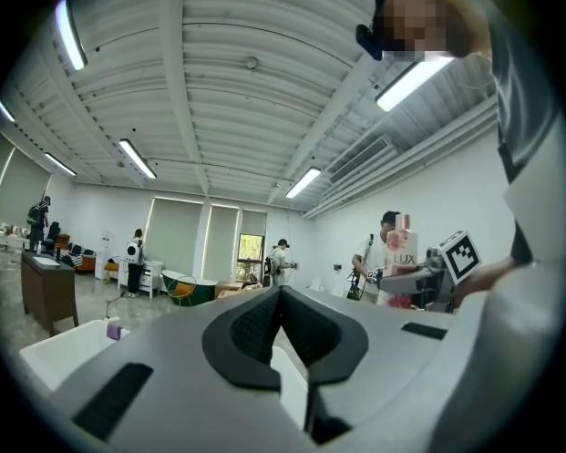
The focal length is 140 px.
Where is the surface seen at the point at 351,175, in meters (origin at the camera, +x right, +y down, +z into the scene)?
(1.198, -0.890, 2.175)

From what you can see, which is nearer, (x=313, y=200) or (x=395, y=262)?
(x=395, y=262)

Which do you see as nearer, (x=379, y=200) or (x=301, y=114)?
(x=301, y=114)

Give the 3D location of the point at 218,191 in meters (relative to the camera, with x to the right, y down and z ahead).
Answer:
(-1.641, -0.878, 3.221)

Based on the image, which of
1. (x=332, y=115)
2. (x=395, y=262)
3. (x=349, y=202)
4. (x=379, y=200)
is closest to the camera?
(x=395, y=262)

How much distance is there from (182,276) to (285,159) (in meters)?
3.029

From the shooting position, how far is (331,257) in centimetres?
327.2

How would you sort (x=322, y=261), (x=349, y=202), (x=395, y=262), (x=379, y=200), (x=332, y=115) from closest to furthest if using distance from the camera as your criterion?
1. (x=395, y=262)
2. (x=332, y=115)
3. (x=379, y=200)
4. (x=349, y=202)
5. (x=322, y=261)

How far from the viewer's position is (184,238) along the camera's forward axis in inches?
119.44

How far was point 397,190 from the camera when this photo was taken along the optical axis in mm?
1846

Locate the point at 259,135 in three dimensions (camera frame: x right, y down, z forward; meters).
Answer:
(-0.326, -1.266, 1.673)

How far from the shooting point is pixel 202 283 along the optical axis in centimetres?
249.8

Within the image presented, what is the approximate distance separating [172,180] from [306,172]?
311.0 cm

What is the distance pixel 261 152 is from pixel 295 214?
7.796ft

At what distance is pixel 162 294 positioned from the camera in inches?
95.55

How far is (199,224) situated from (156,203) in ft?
4.676

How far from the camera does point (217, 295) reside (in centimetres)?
243.0

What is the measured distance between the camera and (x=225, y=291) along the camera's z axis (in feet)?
7.947

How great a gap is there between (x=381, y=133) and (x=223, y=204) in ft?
12.078

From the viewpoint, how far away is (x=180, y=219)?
3073 millimetres

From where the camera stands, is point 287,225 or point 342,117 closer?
point 342,117

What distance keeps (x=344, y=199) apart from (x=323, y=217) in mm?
1153

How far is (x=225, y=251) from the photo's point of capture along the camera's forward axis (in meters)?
3.380
